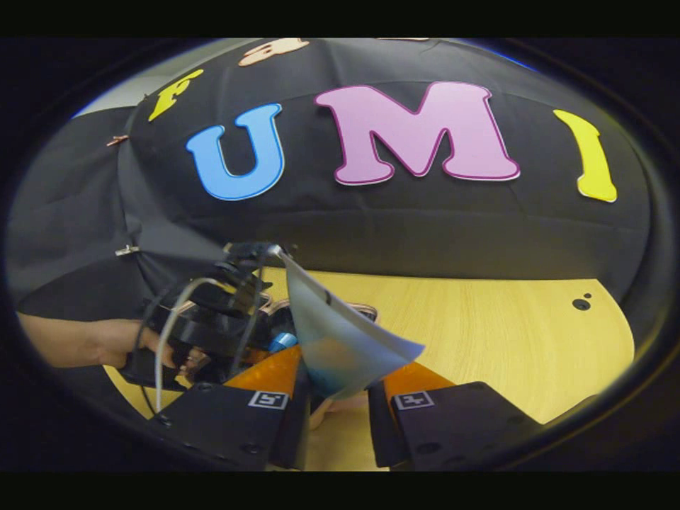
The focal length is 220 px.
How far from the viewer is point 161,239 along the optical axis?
1.910ft

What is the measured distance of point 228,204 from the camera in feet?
1.889

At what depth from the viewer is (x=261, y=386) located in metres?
0.075

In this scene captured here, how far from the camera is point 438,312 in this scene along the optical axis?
0.389m

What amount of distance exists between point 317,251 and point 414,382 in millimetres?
525

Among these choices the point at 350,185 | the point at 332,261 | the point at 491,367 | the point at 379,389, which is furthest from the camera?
the point at 332,261

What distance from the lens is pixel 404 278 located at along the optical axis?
1.811 ft

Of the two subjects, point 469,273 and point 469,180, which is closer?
point 469,180

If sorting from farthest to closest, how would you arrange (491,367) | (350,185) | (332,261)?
(332,261) → (350,185) → (491,367)

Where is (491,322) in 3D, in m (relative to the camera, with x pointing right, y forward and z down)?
(0.300, 0.314, 0.141)

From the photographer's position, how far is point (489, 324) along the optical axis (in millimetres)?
311

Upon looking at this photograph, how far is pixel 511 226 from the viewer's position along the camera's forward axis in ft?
1.129

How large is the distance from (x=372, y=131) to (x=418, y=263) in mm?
359

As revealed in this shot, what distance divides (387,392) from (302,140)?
507 mm

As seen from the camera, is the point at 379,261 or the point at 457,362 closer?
the point at 457,362

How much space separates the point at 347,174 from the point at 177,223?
1.994ft

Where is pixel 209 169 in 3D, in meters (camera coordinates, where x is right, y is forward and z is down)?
(-0.398, 0.510, -0.312)

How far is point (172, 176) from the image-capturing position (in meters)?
0.494

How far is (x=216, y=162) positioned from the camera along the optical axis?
0.492m

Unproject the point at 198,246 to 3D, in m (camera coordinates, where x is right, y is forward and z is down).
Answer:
(-0.520, 0.661, -0.047)

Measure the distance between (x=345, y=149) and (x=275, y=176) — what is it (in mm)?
198

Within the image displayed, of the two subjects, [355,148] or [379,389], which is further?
[355,148]

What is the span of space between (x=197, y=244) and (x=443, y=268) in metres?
0.797
